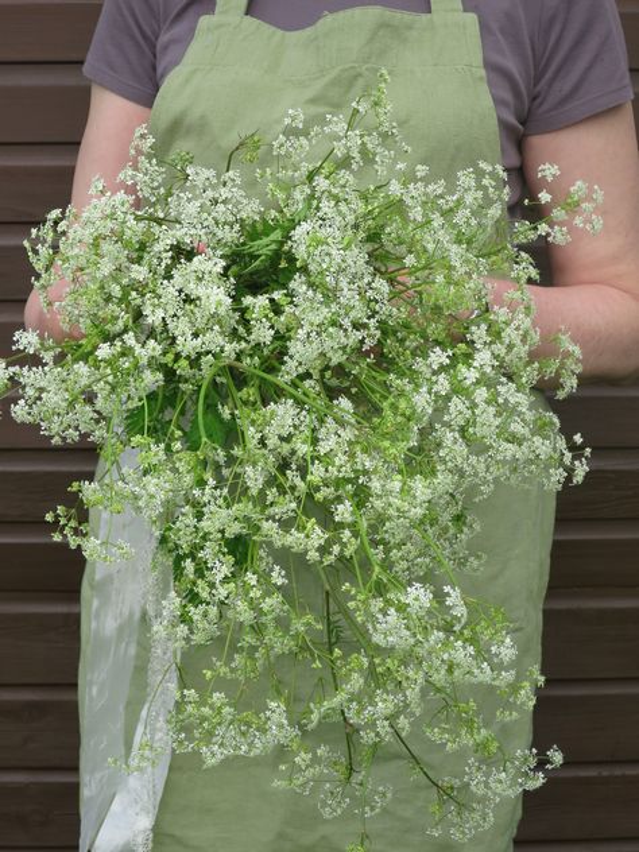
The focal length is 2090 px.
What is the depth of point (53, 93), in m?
2.40
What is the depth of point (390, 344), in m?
1.49
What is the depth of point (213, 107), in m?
1.81
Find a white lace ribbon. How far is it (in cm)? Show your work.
Pixel: (112, 686)
Edge pixels: (117, 851), (131, 449)
Span in the image = sqrt((131 - 117)^2 + (851 - 449)^2) = 402 px
Physical span: about 35.0 cm
Depth = focal length * physical span / span in the image = 2090 * 35.0 / 402 = 182.0 cm
